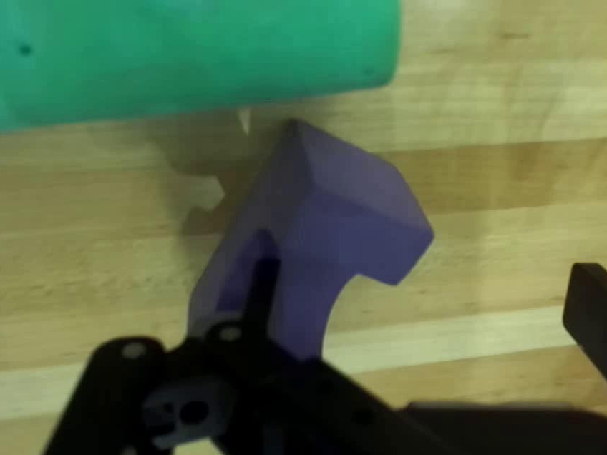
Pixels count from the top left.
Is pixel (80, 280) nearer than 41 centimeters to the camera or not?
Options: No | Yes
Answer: Yes
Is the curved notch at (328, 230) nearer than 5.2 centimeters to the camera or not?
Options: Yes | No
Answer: No
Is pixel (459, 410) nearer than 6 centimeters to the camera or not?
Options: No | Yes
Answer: No
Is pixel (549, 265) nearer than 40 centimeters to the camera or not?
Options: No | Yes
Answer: Yes
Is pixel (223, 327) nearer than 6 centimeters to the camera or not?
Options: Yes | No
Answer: No
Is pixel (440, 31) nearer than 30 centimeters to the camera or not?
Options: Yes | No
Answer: Yes
